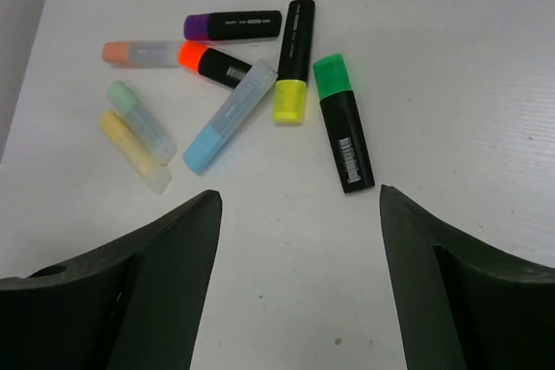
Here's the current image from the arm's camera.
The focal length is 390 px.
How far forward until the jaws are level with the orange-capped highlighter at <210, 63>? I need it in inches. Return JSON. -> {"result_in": 7.9}
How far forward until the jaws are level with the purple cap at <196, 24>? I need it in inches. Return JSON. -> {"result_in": 9.6}
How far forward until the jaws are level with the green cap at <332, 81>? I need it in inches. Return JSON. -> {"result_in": 5.5}
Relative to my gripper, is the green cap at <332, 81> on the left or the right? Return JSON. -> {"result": "right"}
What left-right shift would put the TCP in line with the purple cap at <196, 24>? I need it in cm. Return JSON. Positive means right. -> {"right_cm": -10.6}
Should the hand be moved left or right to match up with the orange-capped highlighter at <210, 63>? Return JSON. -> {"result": "left"}
